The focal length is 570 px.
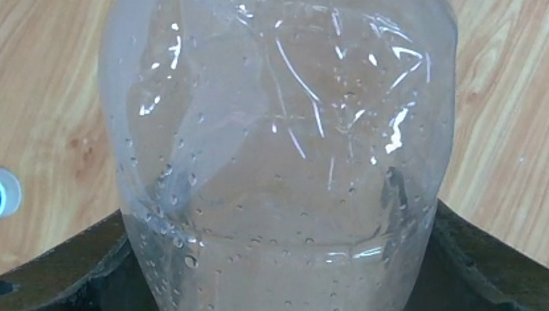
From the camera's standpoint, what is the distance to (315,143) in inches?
3.01

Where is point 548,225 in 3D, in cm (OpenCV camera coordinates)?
(14.3, 3.7, 29.6)

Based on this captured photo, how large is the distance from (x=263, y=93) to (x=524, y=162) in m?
0.256

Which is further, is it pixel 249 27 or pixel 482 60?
pixel 482 60

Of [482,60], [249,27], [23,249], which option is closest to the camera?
[249,27]

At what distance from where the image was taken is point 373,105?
78mm

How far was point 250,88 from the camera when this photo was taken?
0.075m

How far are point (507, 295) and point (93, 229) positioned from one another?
0.069m

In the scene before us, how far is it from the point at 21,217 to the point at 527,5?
32.2cm

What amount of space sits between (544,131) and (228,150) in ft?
0.849

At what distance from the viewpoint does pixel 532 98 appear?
0.289 m

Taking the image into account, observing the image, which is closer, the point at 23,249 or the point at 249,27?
the point at 249,27

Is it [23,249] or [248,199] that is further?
[23,249]

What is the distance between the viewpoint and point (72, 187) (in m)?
0.358

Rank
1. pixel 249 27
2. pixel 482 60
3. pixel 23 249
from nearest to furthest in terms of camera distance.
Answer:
pixel 249 27
pixel 482 60
pixel 23 249

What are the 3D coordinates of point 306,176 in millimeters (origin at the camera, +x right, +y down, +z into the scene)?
(4, 3, 77)

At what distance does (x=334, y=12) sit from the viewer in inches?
2.99

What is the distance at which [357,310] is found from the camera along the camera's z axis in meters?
0.087

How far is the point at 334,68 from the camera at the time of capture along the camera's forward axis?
2.99 inches

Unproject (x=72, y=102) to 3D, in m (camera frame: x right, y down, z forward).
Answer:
(-0.123, -0.033, 0.350)

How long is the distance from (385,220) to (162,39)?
0.041 metres

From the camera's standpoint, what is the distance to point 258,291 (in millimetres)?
83

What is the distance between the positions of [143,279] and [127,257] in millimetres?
10
